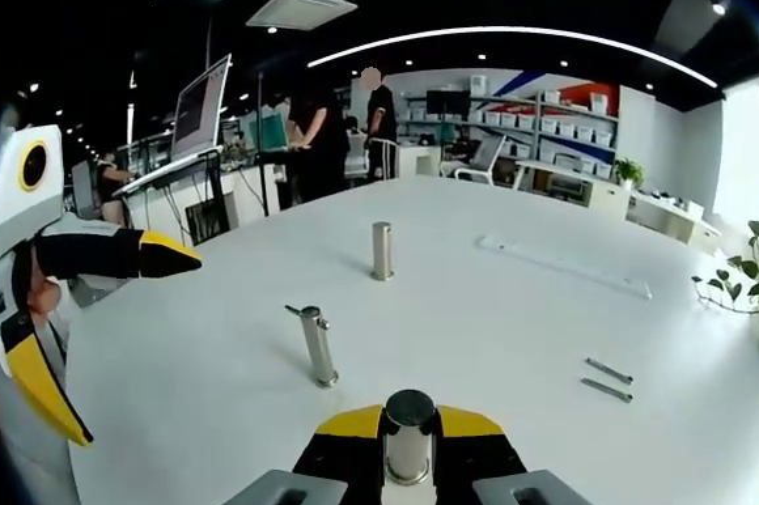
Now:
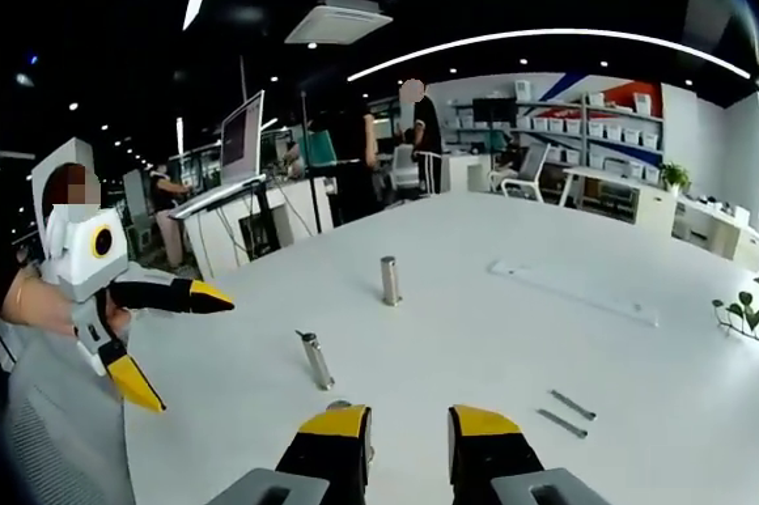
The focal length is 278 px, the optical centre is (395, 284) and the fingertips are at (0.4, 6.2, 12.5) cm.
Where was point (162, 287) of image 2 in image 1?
[103, 239]
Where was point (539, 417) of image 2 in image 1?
[583, 387]
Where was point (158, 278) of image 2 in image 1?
[98, 228]
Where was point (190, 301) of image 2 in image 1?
[139, 259]
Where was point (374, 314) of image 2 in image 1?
[365, 289]
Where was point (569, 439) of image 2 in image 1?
[614, 406]
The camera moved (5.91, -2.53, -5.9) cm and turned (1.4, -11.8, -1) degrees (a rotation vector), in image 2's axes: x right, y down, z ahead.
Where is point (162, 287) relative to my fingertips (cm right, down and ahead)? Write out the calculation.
Same point in image 1: (103, 239)
Lens distortion: too large to triangulate
Estimated depth: about 19.3 cm
Right of the camera: about -21.8 cm
Down from the camera: about 0.2 cm
From the fingertips = (right, down, depth) - fingertips = (-21.8, 0.2, 19.3) - (0.4, 6.2, 12.5) = (-22.2, -6.0, 6.8) cm
If I closed now, would that point be between the fingertips? no
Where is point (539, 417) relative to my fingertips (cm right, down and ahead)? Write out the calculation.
Same point in image 1: (583, 387)
Lens distortion: too large to triangulate
Estimated depth: about 19.6 cm
Right of the camera: about 12.5 cm
Down from the camera: about 11.5 cm
From the fingertips = (right, down, depth) - fingertips = (12.5, 11.5, 19.6) - (0.4, 6.2, 12.5) = (12.1, 5.3, 7.1) cm
If I closed now, would that point be between the fingertips? no
